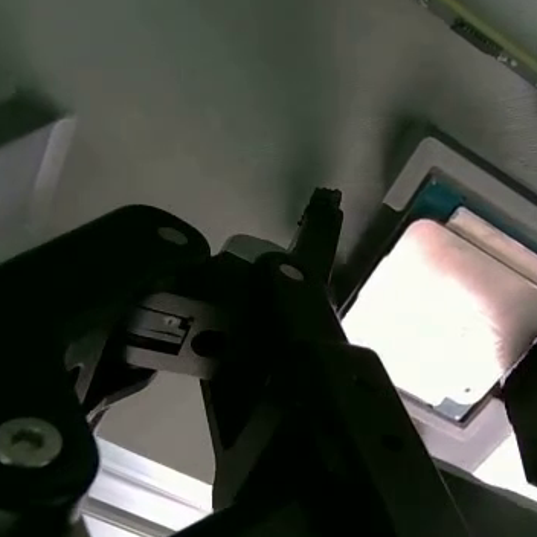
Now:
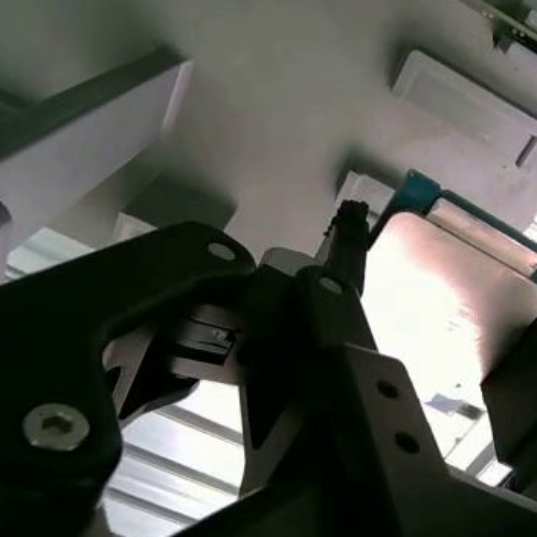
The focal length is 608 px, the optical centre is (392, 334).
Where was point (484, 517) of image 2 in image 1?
on the gripper
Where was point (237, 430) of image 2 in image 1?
out of view
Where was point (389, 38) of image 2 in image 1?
[387, 116]
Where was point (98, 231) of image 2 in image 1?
out of view
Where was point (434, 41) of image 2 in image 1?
[456, 124]
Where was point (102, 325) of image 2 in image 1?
on the gripper
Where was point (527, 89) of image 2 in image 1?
out of view
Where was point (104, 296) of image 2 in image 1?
on the gripper
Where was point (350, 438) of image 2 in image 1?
on the gripper
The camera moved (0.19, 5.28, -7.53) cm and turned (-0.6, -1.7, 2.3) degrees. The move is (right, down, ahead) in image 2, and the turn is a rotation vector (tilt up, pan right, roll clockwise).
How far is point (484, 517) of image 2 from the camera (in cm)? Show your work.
In image 1: it moves with the camera, so can't triangulate
Depth ≈ 7.9 cm
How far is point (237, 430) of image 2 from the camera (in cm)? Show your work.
In image 1: out of view, so can't triangulate
Depth ≈ 32.6 cm
